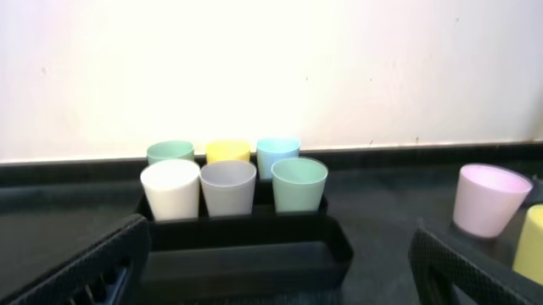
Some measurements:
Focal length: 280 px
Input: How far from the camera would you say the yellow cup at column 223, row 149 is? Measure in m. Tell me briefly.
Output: Close to 0.468 m.
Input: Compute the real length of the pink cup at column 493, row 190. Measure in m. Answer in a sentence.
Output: My estimate is 0.105 m.
